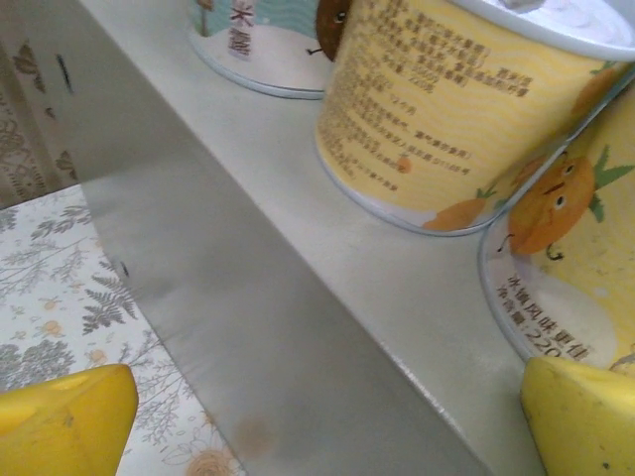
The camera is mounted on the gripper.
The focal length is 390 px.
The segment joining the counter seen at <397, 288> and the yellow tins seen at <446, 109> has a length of 47 mm.
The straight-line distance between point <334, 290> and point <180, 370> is 353 mm.
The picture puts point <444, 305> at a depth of 106 mm.
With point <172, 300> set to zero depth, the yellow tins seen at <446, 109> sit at -177 mm.
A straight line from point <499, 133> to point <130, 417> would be 111 mm long.
